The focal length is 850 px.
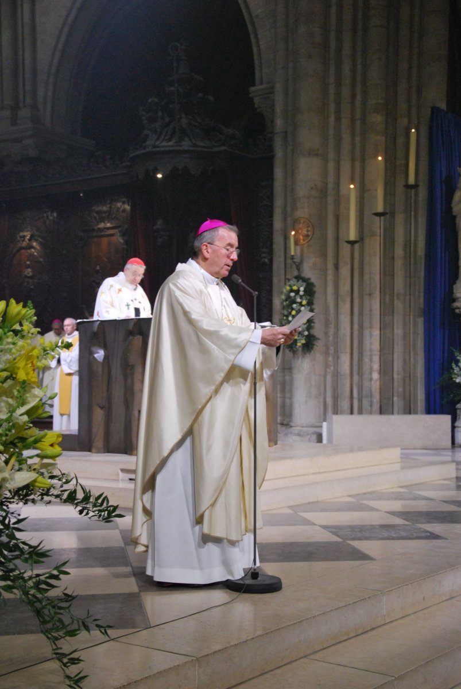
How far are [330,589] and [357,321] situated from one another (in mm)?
8316

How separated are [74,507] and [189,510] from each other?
1.68 m

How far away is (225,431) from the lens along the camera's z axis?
3785 millimetres

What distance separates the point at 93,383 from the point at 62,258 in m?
7.97

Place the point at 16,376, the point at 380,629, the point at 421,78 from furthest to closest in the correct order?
the point at 421,78, the point at 380,629, the point at 16,376

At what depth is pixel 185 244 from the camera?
1298 centimetres

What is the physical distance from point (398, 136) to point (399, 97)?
54cm

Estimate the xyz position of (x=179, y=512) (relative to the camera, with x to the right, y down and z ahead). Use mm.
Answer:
(-224, 737, 3742)

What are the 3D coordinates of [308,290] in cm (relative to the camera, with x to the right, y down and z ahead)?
(104, -72, 1132)

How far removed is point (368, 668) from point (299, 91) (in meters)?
9.75

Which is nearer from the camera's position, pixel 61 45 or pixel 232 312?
pixel 232 312

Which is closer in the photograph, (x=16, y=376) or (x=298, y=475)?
(x=16, y=376)

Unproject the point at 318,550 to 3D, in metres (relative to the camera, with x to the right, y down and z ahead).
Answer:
(0.48, 1.12, 4.63)

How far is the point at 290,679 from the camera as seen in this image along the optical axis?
3055 mm

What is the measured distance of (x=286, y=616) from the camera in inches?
130

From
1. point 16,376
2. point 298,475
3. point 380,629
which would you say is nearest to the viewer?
point 16,376

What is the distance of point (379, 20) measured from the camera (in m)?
11.8

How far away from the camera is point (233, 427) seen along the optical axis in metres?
3.80

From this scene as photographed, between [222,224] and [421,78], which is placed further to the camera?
[421,78]

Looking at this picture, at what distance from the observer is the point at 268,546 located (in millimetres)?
4703

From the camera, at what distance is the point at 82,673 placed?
2.65 metres

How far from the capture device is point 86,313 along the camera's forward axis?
1425 centimetres

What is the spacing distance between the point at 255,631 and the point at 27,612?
913 millimetres
